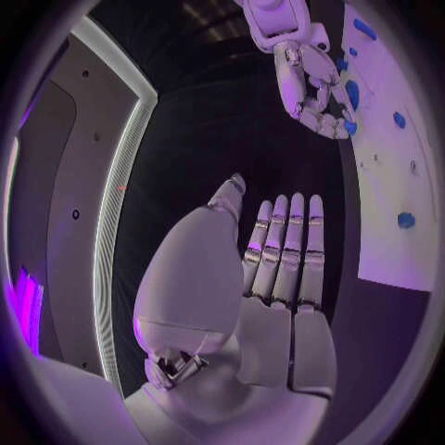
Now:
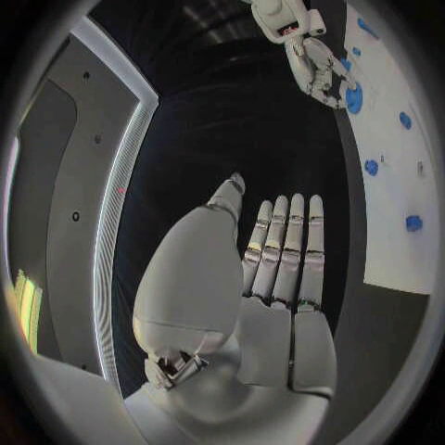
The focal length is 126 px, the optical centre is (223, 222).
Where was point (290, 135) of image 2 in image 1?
[289, 134]
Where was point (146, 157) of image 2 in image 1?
[146, 154]
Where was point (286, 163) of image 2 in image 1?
[285, 162]
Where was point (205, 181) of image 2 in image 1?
[204, 179]
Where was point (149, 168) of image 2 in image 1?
[149, 166]
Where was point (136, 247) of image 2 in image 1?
[136, 245]
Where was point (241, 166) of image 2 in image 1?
[241, 165]
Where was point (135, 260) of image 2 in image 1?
[135, 257]
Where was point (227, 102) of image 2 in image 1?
[227, 100]
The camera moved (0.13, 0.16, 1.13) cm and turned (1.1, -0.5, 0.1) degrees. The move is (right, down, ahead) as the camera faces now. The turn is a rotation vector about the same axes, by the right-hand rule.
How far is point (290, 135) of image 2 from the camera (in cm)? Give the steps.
Same point in image 1: (289, 134)
Lens distortion: too large to triangulate
Estimated depth: about 61.3 cm
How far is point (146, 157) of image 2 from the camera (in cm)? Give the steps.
Same point in image 1: (146, 154)
Lens distortion: too large to triangulate
Estimated depth: about 98.9 cm
